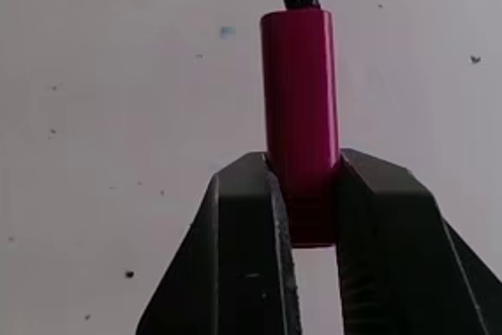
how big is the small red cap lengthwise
About 3.4cm.

